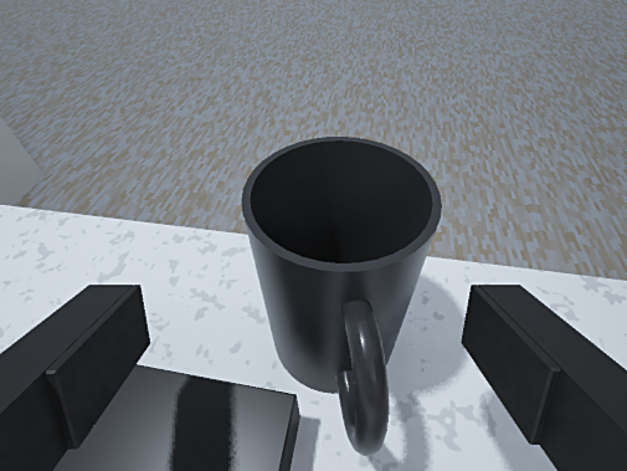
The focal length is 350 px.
Tell me how far into the scene the surface at (14,333) sits, measured from the camera. Measure in inches. 8.1 in
Tell me how far into the scene the mug located at (340,224) sits, measured from the camera. Measure in inches. 7.1 in
Tell me how far into the scene the surface at (92,199) sits, measured from the camera. Measure in inches. 62.3 in
Tell me how far into the scene the surface at (191,443) sits, measured from the camera. Measure in inches. 5.3 in
Tell me how far into the scene the surface at (124,395) sits, measured from the camera. Measure in inches. 5.8 in
Tell me how far into the scene the surface at (276,233) sits, measured from the camera. Measure in inches. 6.3 in
Could you check which is nearer to the camera, the surface at (236,57) or the surface at (344,147)? the surface at (344,147)
Straight-line distance, the surface at (124,395) to the surface at (236,57)? Measure in inches. 113.1 in
